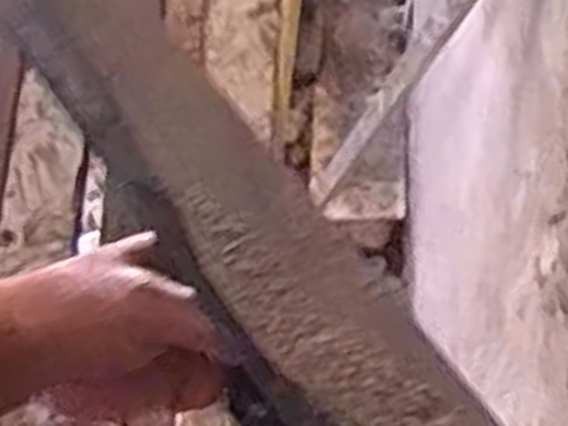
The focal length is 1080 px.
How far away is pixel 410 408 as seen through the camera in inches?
17.06

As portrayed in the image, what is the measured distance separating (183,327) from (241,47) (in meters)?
1.463

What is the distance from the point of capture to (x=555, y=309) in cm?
152.3

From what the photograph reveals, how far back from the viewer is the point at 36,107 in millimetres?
1796

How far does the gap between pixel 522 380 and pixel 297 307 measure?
1.399 m

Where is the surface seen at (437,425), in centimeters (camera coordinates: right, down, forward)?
(6.4, 8.8, 44.1)

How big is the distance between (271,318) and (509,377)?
1476 millimetres

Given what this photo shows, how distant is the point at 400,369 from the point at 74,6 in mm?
1574

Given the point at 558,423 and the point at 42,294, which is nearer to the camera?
the point at 42,294

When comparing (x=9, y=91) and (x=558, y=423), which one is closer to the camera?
(x=558, y=423)

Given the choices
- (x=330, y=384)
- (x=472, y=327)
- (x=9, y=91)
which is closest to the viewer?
(x=330, y=384)

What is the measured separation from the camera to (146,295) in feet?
1.388

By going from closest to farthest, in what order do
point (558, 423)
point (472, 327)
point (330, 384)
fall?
point (330, 384)
point (558, 423)
point (472, 327)

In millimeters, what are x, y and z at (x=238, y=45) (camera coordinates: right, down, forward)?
(-77, -283, 1846)

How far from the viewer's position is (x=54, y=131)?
5.852 feet

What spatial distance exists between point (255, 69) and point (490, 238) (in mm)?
611

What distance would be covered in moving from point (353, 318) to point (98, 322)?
10.4 cm

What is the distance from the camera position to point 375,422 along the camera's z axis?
0.419 meters

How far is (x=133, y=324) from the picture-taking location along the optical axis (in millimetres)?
427

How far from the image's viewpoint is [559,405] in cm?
149.1

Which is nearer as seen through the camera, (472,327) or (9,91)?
(9,91)

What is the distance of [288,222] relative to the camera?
1.521ft

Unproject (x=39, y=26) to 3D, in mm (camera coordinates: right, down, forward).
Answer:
(-421, -321, 1874)
